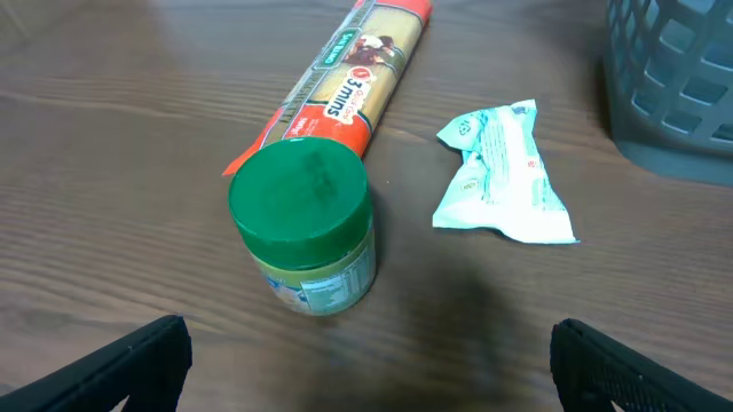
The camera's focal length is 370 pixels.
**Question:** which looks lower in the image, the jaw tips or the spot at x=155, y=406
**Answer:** the spot at x=155, y=406

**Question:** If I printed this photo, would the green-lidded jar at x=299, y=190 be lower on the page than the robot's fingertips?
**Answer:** no

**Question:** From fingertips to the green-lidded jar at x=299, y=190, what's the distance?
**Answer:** roughly 92 mm

